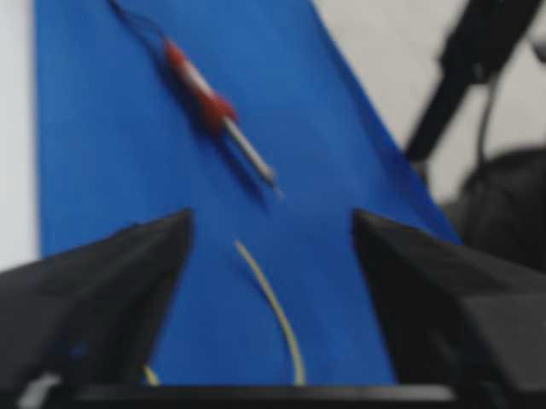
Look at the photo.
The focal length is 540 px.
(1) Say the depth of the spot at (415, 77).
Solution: roughly 62.9 centimetres
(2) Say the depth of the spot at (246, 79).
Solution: roughly 51.6 centimetres
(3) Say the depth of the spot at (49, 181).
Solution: roughly 40.7 centimetres
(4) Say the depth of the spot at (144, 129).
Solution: roughly 45.0 centimetres
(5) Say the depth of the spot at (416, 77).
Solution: roughly 62.9 centimetres
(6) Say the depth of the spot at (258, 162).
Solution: roughly 43.1 centimetres
